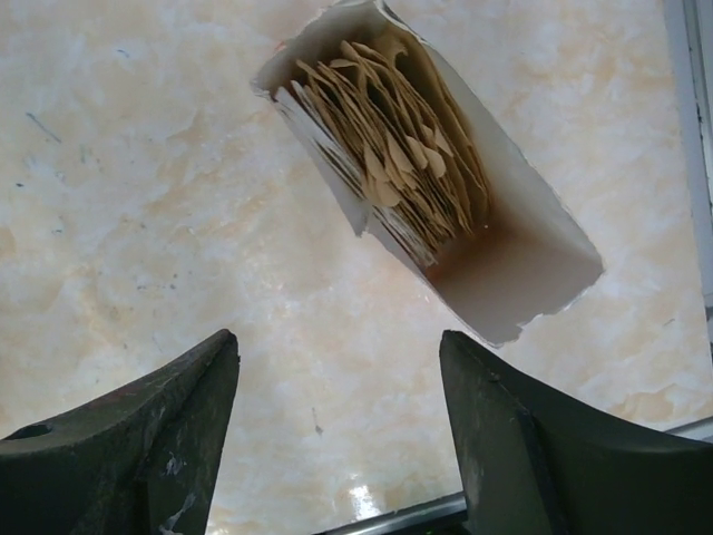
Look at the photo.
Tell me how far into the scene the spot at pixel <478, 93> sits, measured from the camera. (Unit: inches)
The camera is 11.5 in from the spot at pixel <478, 93>.
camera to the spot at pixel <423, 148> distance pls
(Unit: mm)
Depth: 180 mm.
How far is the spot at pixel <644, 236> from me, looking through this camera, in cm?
Roughly 31.8 cm from the viewpoint.
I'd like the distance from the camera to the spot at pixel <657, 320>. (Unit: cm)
The depth is 33.3 cm.
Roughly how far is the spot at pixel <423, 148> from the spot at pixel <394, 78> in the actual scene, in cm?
~2.7 cm
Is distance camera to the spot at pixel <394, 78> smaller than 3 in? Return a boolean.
False
